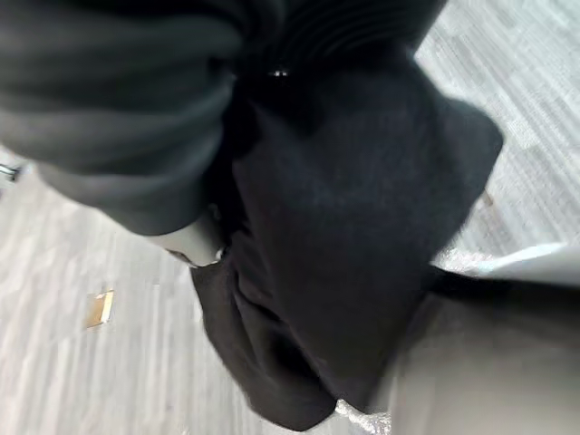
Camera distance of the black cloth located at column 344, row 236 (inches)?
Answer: 2.6 inches.
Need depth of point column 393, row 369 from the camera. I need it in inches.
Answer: 3.1 inches.
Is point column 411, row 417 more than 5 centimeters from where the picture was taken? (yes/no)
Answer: Yes.
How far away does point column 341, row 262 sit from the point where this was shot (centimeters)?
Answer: 6.8 centimeters.
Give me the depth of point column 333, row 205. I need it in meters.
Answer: 0.065 meters.
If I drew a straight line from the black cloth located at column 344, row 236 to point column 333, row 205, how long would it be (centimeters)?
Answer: 0.8 centimeters.
